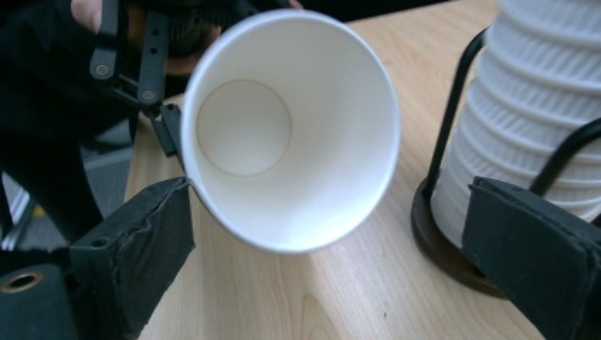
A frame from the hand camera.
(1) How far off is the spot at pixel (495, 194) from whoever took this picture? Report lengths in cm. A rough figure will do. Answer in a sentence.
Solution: Along the camera's viewing axis, the spot at pixel (495, 194) is 8 cm out.
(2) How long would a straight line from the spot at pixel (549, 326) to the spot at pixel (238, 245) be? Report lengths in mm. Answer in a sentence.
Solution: Going straight from the spot at pixel (549, 326) to the spot at pixel (238, 245) covers 192 mm.
